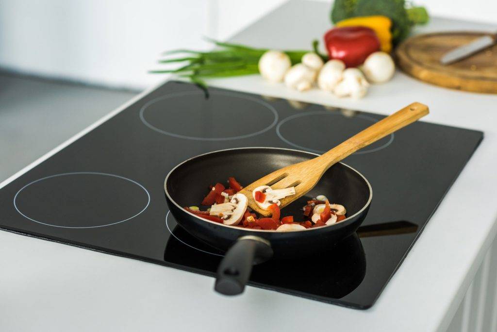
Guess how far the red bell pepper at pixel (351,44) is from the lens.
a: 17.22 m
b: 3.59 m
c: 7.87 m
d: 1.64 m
d
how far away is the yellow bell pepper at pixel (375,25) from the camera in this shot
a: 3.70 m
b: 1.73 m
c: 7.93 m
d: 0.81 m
b
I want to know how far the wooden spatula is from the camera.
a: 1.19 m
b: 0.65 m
a
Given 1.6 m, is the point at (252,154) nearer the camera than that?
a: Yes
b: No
a
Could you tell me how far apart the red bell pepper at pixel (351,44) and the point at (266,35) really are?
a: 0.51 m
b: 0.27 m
b
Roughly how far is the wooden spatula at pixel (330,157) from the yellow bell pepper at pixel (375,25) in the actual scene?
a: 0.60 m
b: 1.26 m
a
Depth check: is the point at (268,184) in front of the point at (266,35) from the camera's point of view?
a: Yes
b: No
a
